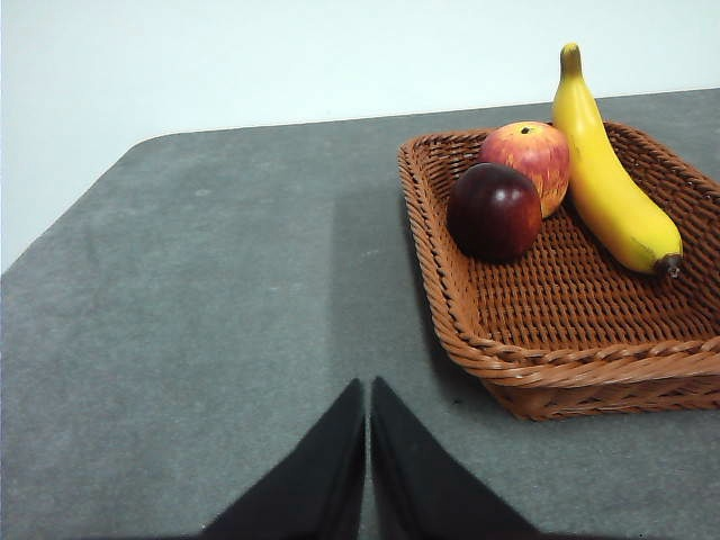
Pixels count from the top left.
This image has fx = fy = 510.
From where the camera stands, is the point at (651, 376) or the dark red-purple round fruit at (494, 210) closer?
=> point at (651, 376)
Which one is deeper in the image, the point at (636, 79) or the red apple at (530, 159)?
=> point at (636, 79)
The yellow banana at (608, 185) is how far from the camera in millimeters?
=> 355
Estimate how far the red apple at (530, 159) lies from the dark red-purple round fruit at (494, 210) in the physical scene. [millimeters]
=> 64
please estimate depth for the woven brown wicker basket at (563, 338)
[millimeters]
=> 291
